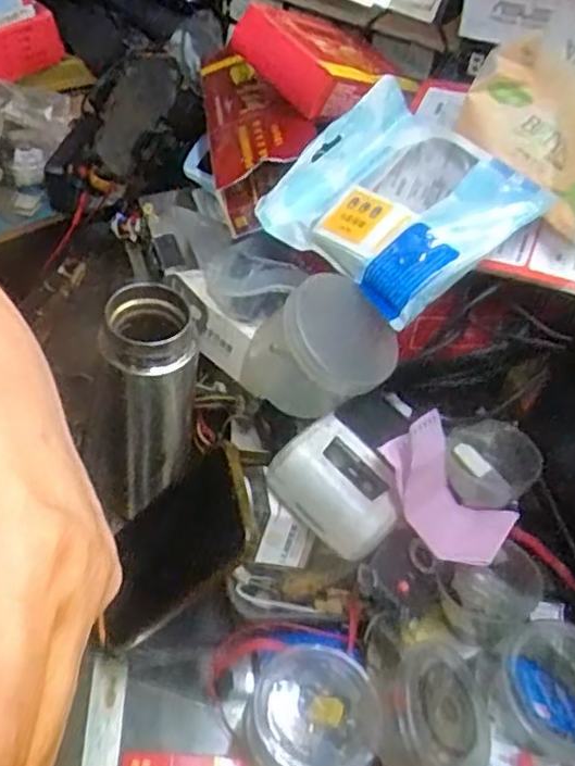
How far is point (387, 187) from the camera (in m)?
0.50
